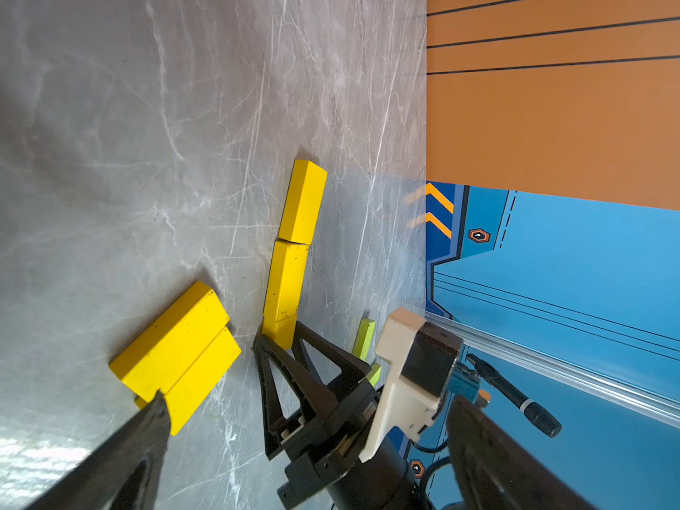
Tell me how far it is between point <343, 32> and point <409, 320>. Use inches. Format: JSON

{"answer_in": 8.7}

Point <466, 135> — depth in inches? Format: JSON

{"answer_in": 19.5}

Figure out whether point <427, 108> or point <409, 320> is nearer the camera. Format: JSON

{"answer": "point <409, 320>"}

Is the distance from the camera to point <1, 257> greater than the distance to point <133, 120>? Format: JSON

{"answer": false}

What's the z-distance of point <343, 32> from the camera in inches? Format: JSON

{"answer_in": 9.3}

